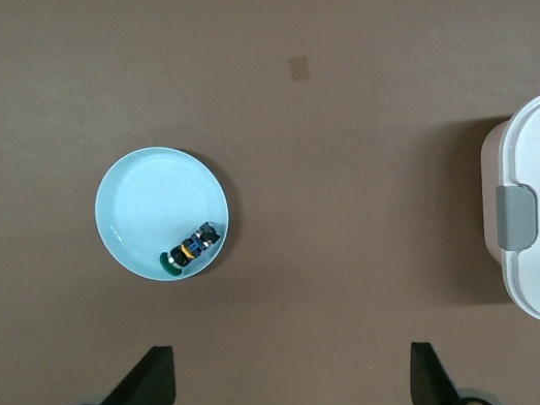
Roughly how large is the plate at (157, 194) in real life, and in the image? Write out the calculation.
Actual size: about 18.5 cm
Opposite edges: (113, 165), (210, 262)
Apparent size = sqrt((210 - 113)^2 + (262 - 165)^2) = 137 px
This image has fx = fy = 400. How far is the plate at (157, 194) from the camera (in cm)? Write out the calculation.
Distance from the camera = focal length * actual size / apparent size = 400 * 18.5 / 137 = 54.0 cm
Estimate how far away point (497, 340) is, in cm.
56.7
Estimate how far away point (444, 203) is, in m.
0.544
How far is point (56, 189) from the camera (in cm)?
56.4
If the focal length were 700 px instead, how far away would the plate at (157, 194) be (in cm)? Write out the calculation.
Distance from the camera = focal length * actual size / apparent size = 700 * 18.5 / 137 = 94.5 cm
